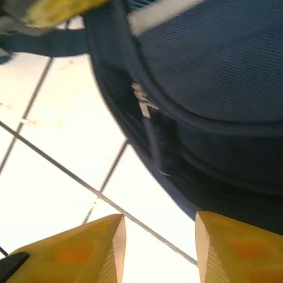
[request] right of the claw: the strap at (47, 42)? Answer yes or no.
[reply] no
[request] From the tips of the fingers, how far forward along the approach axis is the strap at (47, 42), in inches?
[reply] about 6.3 in
